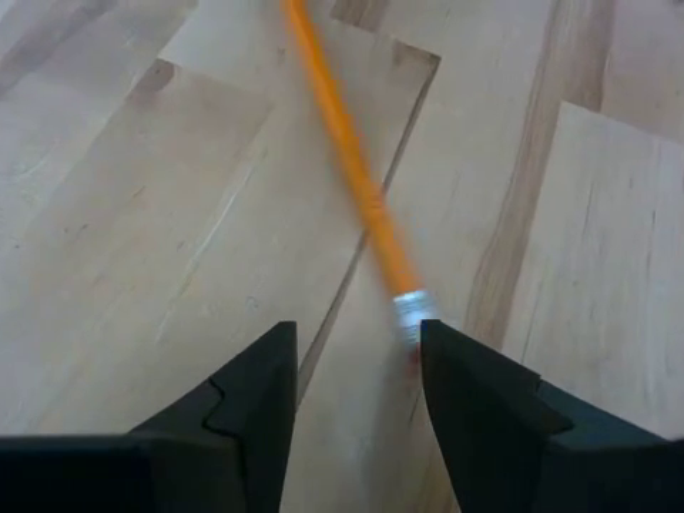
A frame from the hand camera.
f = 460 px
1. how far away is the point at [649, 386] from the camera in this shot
12.3 centimetres, roughly.
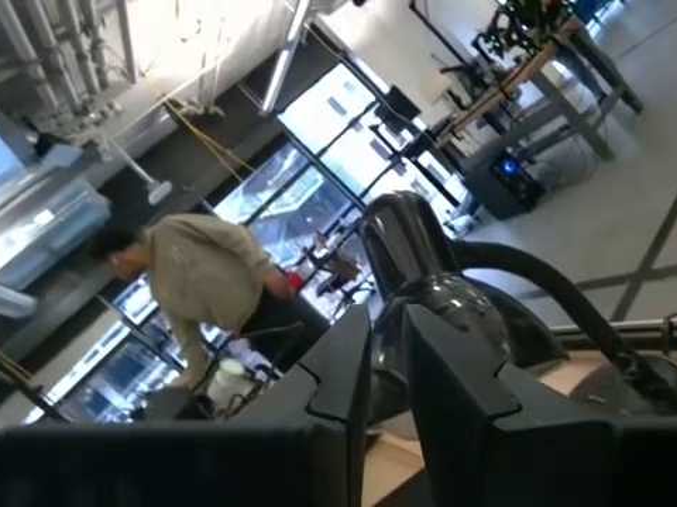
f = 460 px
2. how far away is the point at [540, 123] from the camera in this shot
325.3 centimetres, roughly.
